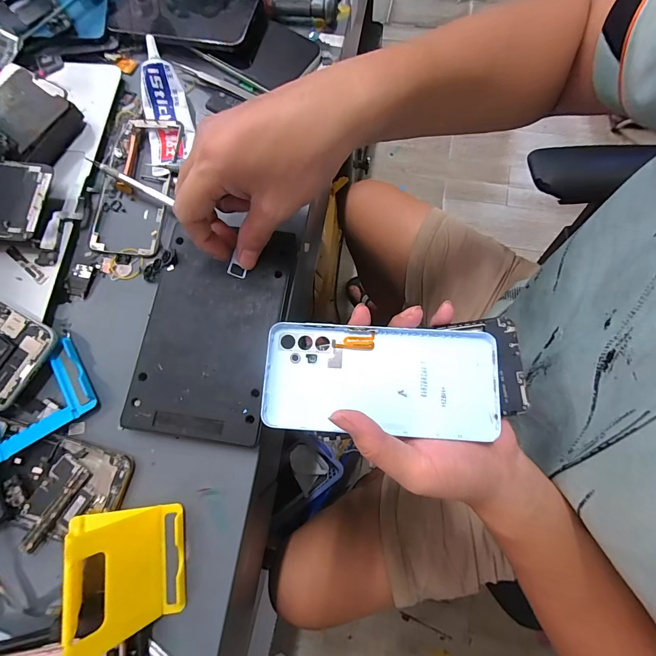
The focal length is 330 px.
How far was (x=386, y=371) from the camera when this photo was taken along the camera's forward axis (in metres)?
0.24

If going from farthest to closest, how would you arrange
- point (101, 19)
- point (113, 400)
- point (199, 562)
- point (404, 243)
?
1. point (404, 243)
2. point (101, 19)
3. point (113, 400)
4. point (199, 562)

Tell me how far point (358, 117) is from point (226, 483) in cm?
27.2

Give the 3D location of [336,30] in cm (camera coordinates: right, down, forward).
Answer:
(0.9, -32.6, 36.5)

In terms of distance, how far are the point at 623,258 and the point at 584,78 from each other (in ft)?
0.54

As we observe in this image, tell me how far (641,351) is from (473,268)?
0.30 meters

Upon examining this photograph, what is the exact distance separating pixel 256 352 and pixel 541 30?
0.32 m

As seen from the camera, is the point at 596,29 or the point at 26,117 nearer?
the point at 596,29

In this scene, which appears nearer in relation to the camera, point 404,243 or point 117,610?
point 117,610

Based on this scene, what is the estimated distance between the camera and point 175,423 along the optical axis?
0.26 metres

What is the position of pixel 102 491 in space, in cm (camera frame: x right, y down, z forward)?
(-17.4, 12.6, 25.6)

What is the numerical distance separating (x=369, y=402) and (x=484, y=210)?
1.07m

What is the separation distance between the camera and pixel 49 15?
0.36 meters

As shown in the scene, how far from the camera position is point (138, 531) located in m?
0.23

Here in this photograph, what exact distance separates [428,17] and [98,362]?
1.74m

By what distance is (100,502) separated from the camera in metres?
0.25

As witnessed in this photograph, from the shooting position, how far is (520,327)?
351 mm

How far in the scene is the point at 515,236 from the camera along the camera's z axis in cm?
105.2

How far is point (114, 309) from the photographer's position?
29.9 centimetres

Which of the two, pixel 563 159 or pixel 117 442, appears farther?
pixel 563 159

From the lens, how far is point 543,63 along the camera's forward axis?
26.7 cm

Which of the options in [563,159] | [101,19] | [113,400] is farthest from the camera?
[563,159]

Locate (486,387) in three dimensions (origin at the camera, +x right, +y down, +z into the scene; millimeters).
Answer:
(114, 42, 239)
